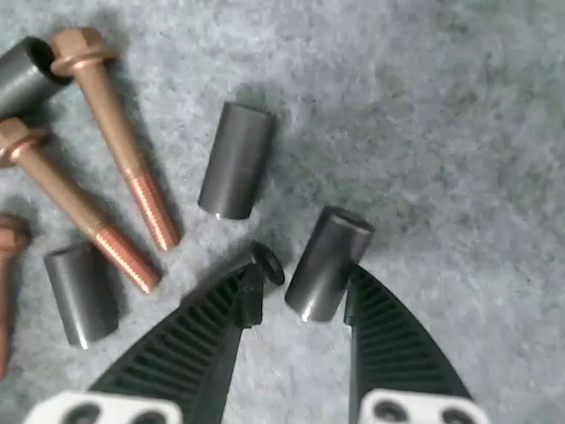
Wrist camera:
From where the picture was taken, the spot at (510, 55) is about eleven centimetres away.
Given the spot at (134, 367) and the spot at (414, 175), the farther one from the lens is the spot at (414, 175).
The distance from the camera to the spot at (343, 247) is twelve centimetres.
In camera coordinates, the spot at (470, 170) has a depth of twelve centimetres.
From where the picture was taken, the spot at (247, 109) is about twelve centimetres away.
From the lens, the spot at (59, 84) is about thirteen centimetres away.
